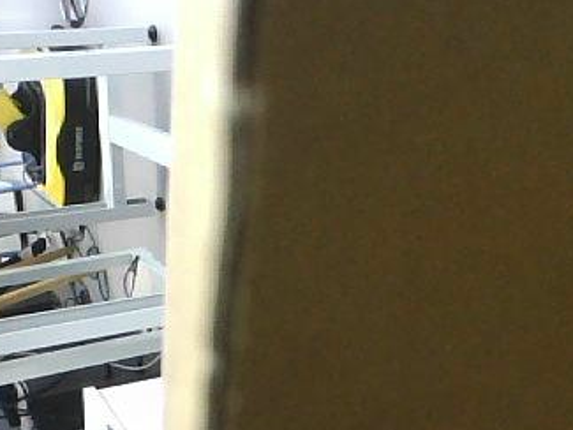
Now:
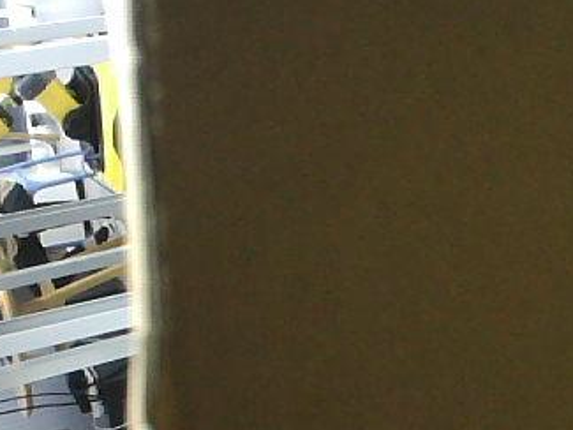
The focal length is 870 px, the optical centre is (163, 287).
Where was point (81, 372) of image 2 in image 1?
[12, 386]
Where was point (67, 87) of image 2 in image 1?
[12, 97]
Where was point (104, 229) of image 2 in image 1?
[42, 242]
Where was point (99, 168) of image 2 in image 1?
[40, 180]
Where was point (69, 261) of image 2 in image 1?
[5, 272]
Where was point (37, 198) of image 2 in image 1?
out of view
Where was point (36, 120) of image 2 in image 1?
out of view
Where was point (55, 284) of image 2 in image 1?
out of view
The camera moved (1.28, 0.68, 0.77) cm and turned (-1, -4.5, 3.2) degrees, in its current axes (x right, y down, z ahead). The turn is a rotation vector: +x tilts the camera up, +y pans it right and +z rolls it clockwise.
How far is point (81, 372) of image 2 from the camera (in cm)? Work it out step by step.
In image 1: (12, 386)
Lens distortion: small
Corrected for the turn = (12, 386) rotated by (1, 4.5, -3.2) degrees = (87, 376)
Parallax in x = 87 - 81 = 6 px, too small to triangulate
Depth by eye ≈ 187.6 cm
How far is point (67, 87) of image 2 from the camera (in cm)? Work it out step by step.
In image 1: (12, 97)
Lens distortion: small
Corrected for the turn = (12, 97) rotated by (1, 4.5, -3.2) degrees = (70, 90)
Parallax in x = 70 - 67 = 3 px, too small to triangulate
Depth by eye ≈ 282.1 cm
